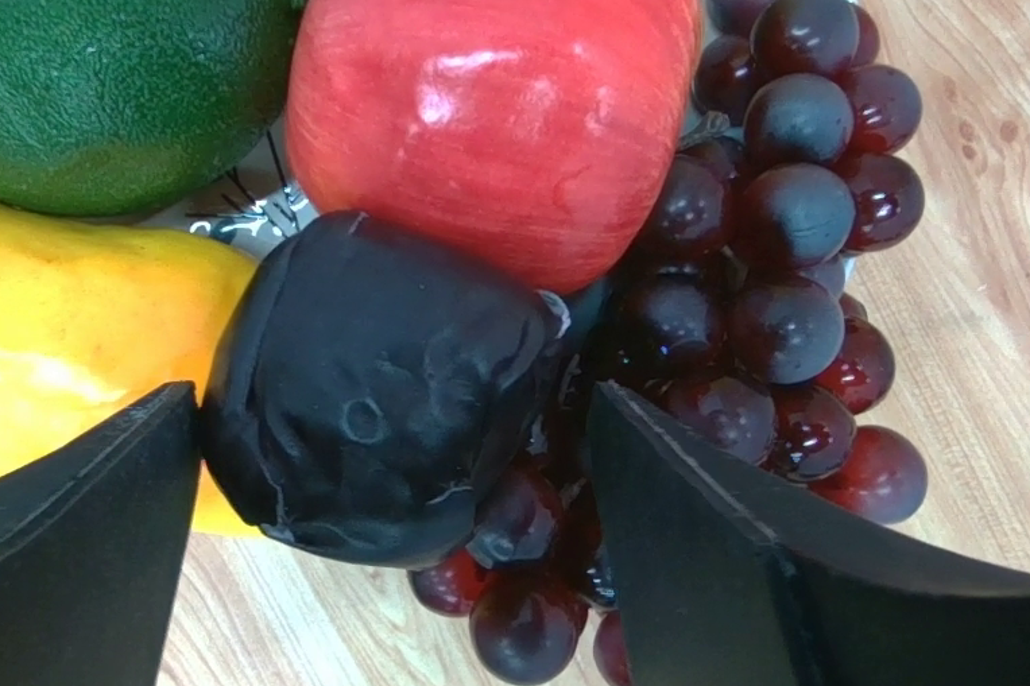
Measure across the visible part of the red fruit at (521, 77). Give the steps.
True size ≈ 6.7 cm
Edge pixels: (309, 2), (680, 133)
Apparent size = √((680 − 309)² + (133 − 2)²) = 393 px
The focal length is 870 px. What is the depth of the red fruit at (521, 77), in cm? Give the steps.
Depth = focal length × true size / apparent size = 870 × 6.7 / 393 = 14.8 cm
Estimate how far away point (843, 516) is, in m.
0.088
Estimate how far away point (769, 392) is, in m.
0.159
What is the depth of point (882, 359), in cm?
17.3
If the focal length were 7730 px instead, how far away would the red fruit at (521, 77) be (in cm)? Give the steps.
Depth = focal length × true size / apparent size = 7730 × 6.7 / 393 = 131.8 cm
